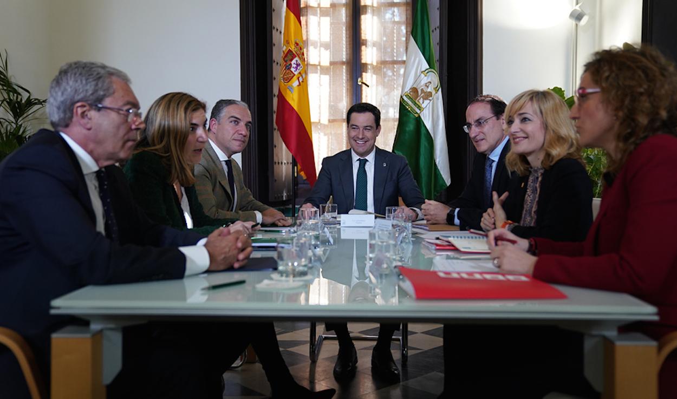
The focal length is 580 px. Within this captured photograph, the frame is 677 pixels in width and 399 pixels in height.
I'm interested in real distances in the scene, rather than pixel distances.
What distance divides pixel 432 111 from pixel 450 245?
11.1 ft

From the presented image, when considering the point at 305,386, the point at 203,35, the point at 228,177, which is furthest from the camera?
the point at 203,35

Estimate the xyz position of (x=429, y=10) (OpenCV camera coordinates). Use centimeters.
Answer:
(91, -189, 579)

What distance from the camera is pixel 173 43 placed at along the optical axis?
523cm

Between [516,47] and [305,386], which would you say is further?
[516,47]

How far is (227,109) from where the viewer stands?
368cm

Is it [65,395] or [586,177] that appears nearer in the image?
[65,395]

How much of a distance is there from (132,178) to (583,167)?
5.74 feet

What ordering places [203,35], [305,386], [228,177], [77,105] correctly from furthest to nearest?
[203,35], [228,177], [305,386], [77,105]

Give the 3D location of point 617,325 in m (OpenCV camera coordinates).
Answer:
(0.59, 0.27, 1.23)

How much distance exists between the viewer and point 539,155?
8.16 feet

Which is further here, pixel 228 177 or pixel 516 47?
pixel 516 47

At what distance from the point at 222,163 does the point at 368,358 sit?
1.46 meters

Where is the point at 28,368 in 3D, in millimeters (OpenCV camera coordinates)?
(-699, 383, 1310)

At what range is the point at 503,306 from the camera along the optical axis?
1195 millimetres

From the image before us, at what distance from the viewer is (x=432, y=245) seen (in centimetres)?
214

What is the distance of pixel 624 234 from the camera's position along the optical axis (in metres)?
1.42

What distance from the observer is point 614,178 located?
1641mm

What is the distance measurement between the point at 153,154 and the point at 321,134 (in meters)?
4.19

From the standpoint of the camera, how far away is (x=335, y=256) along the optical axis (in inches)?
77.7

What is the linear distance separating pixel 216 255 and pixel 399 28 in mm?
5296

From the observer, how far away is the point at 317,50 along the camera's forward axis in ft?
21.0

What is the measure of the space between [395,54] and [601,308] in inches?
217
